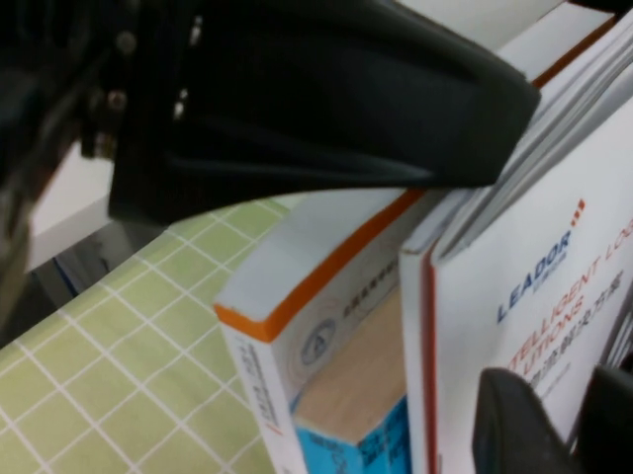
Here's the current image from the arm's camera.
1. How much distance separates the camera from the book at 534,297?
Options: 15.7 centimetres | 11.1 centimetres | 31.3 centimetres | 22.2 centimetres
15.7 centimetres
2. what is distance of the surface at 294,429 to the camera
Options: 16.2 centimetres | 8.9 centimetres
16.2 centimetres
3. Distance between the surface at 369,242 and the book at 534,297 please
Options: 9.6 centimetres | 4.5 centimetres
4.5 centimetres
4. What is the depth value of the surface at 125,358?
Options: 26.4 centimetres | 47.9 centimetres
47.9 centimetres
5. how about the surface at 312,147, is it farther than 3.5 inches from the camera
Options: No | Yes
Yes
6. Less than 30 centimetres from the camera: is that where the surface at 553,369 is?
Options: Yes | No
Yes
